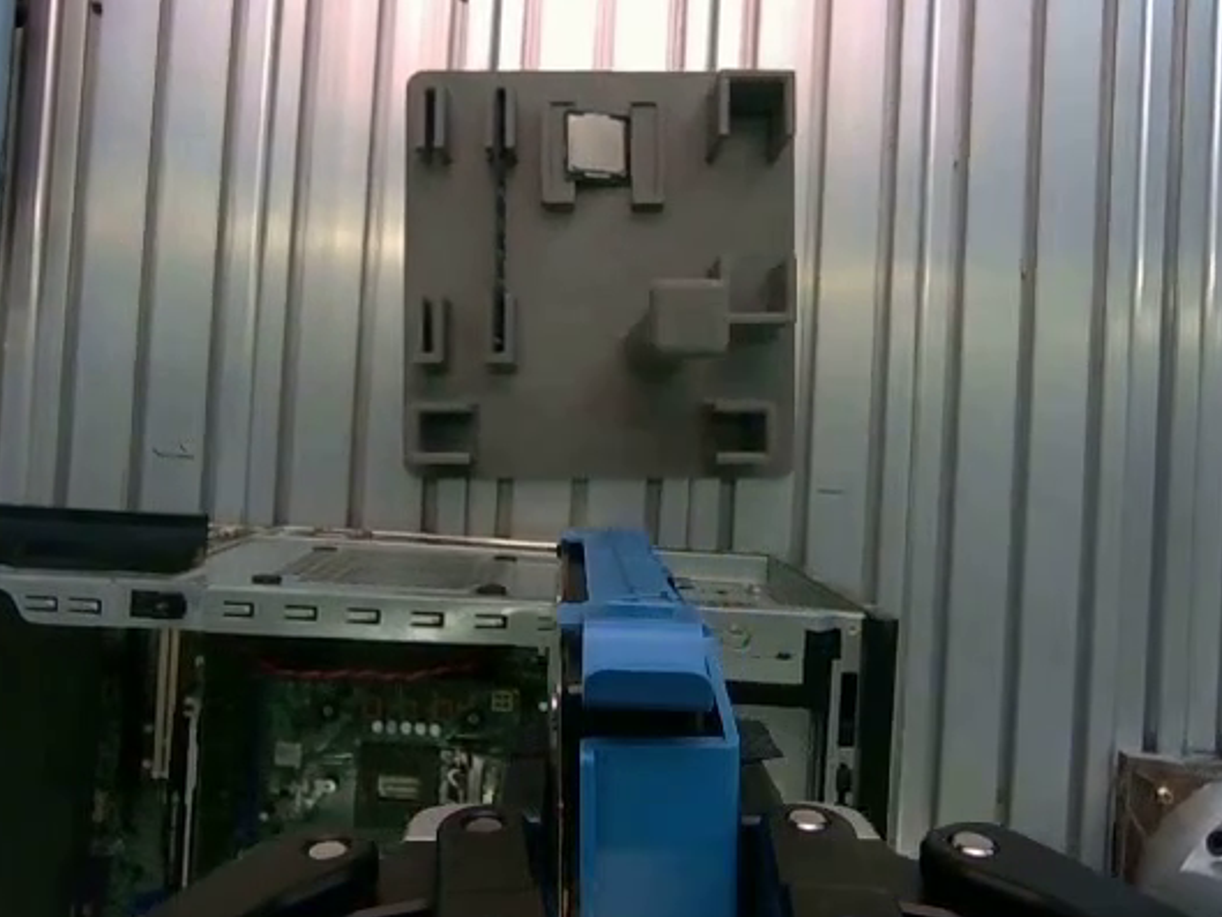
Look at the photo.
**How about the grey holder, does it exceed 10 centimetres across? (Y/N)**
Y

